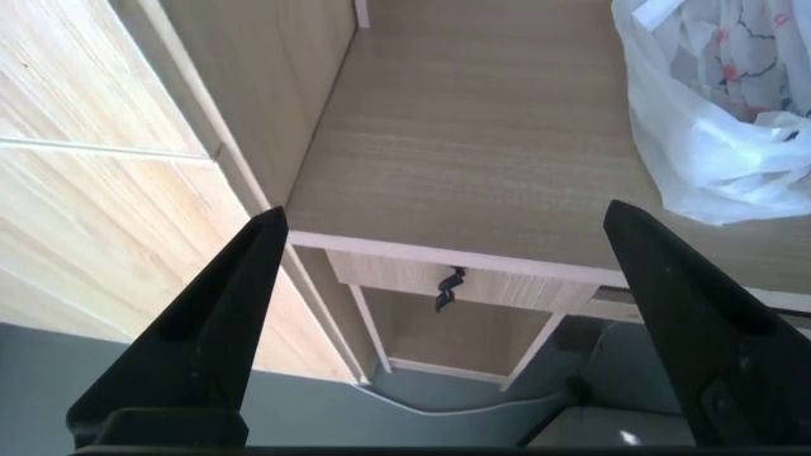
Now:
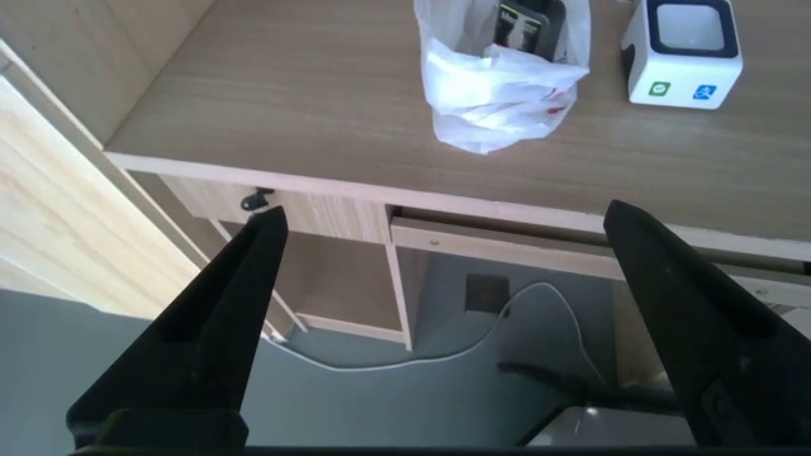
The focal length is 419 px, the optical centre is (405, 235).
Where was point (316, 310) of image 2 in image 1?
[410, 355]
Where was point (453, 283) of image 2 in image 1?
hidden
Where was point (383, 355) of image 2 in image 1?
[474, 398]
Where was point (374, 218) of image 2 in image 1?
[577, 295]
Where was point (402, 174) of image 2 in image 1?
hidden
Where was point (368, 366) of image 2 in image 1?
[460, 410]
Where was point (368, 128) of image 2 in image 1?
[582, 197]
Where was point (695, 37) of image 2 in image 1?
out of view
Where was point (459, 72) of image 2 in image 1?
[745, 145]
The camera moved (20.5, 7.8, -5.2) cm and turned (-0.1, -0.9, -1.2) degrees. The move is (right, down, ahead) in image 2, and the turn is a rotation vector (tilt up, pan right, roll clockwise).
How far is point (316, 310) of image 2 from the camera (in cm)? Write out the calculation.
In image 1: (410, 355)
Lens distortion: small
Without the rotation = (410, 355) rotated by (0.1, 0.9, 1.2) degrees = (414, 354)
Shift in x = 414 − 316 = 98 px
Pixels from centre = 414 − 405 = 9 px
Depth = (focal length × move right − pixels from centre × move ahead) ÷ shift = (419 × 20.5 − 9 × (-5.2)) ÷ 98 = (8589.5 − (-46.8)) ÷ 98 = 8636.3 ÷ 98 = 88.1 cm
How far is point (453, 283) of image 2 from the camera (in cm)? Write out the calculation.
In image 1: hidden, so can't triangulate
Estimated depth ≈ 102.1 cm
